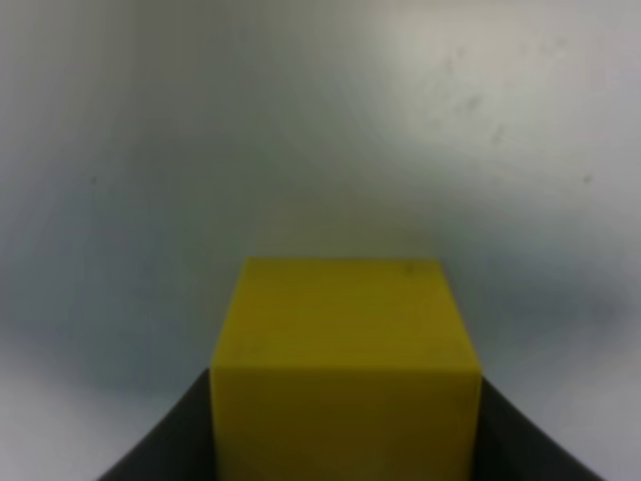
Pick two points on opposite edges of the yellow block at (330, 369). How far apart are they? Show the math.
Physical size ≈ 4.1 cm
Edge pixels: (211, 369), (479, 369)
Apparent size = 479 − 211 = 268 px
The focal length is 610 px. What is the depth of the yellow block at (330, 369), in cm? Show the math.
Distance = focal length × physical size ÷ apparent size = 610 × 4.1 ÷ 268 = 9.3 cm
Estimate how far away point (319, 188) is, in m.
0.13
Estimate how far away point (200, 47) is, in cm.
11.7
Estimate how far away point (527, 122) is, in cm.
12.0
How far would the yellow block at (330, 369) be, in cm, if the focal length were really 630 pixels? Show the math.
Distance = focal length × physical size ÷ apparent size = 630 × 4.1 ÷ 268 = 9.6 cm
